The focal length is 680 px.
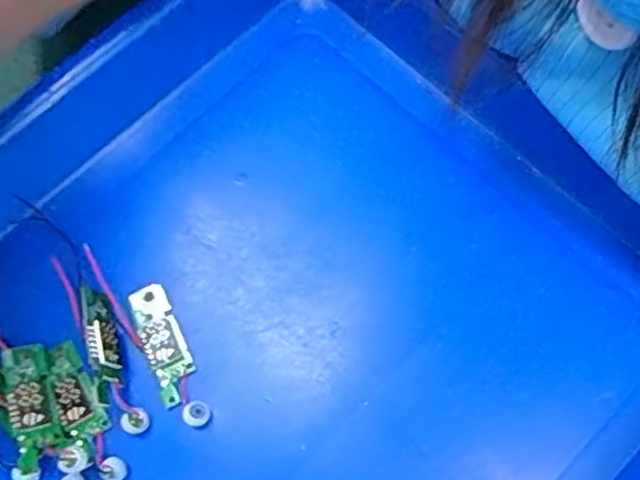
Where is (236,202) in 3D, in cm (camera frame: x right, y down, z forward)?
(-2.9, -1.3, 25.7)

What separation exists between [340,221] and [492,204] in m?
0.055

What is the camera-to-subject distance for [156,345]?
0.777ft

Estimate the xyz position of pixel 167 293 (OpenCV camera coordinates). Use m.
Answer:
(-0.051, 0.019, 0.245)

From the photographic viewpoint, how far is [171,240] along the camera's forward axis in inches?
10.04

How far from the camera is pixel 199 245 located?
0.826ft

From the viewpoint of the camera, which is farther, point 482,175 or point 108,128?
point 108,128

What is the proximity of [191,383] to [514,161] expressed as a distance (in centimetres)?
13.4

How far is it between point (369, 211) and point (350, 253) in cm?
1.7

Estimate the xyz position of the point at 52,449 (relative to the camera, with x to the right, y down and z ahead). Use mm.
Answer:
(-82, 66, 222)

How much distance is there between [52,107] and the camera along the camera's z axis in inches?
10.14

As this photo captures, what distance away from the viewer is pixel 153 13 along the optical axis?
26.6 centimetres

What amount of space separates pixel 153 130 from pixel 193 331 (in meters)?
0.083

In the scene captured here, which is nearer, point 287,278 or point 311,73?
point 287,278

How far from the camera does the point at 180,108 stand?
10.90 inches

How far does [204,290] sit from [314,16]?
11.4cm

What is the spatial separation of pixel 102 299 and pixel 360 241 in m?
0.089

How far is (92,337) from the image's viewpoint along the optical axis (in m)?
0.229

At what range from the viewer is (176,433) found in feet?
0.742

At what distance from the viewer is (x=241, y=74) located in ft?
0.914
